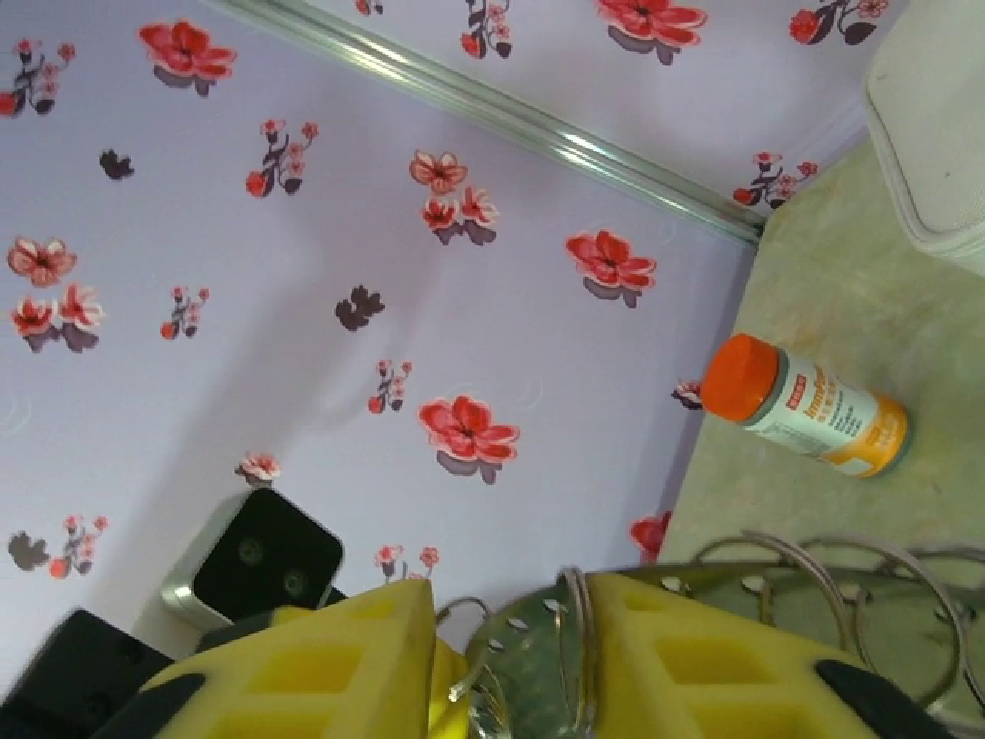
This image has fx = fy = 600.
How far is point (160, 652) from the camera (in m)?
0.16
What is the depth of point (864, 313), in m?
0.44
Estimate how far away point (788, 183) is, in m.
0.68
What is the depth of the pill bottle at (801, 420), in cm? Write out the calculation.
Real size ≈ 5.1 cm
Endpoints: (789, 449), (825, 369)
Size in pixels = √((825 - 789)² + (449 - 369)²) = 88 px
Distance from the camera = focal length · real size / size in pixels = 600 · 5.1 / 88 = 34.8 cm
